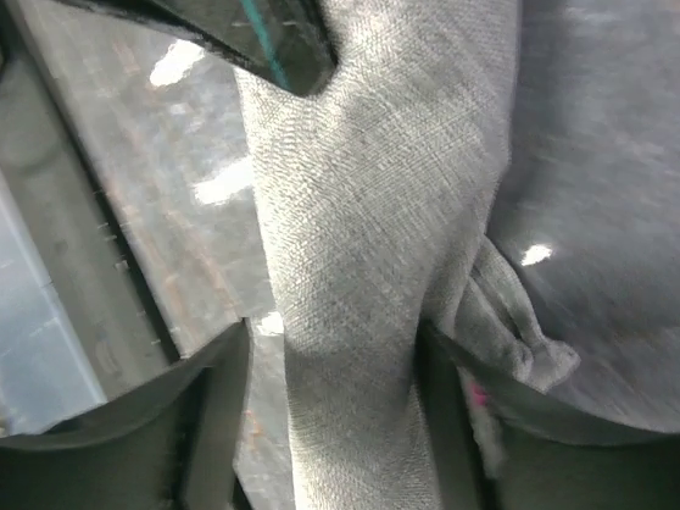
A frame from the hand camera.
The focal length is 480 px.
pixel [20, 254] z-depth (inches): 14.3
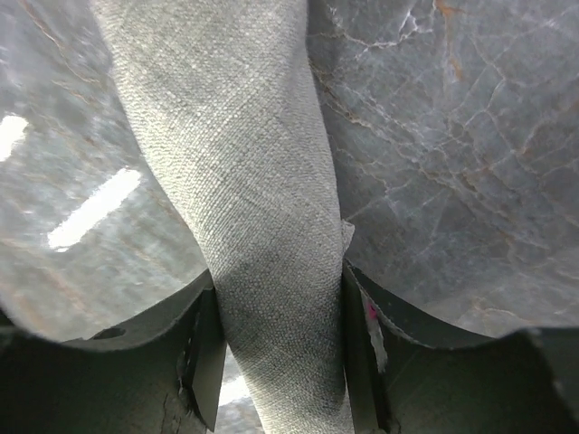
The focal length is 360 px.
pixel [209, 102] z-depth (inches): 3.8
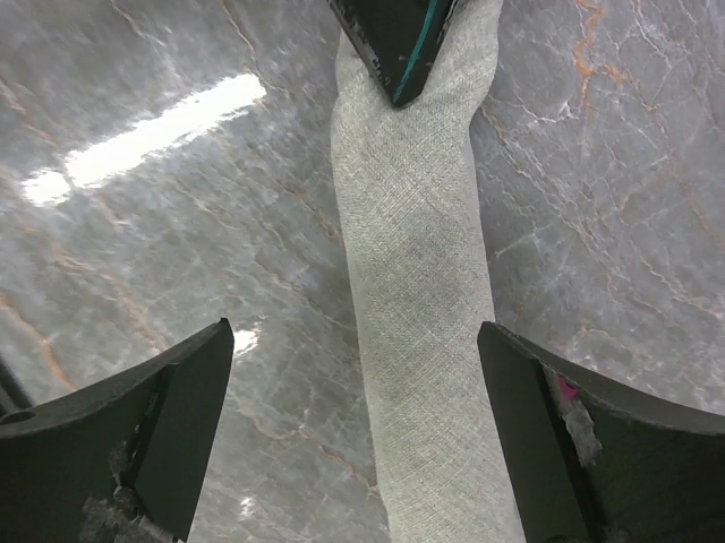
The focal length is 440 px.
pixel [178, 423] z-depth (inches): 4.2
